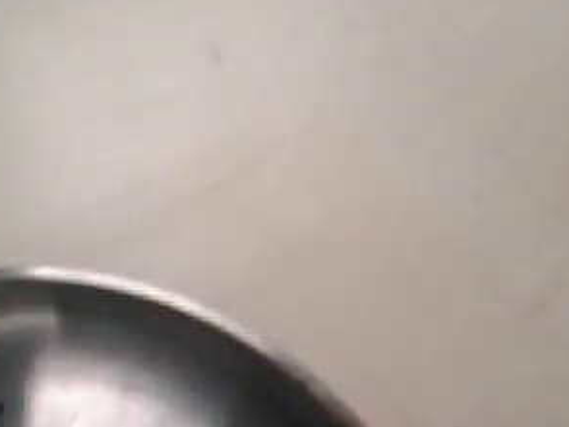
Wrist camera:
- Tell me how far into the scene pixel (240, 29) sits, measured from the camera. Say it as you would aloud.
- thirty centimetres
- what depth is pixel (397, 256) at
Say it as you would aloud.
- twenty-six centimetres
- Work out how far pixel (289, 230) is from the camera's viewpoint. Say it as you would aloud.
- twenty-seven centimetres
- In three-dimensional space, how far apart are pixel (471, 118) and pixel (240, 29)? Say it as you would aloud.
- eight centimetres
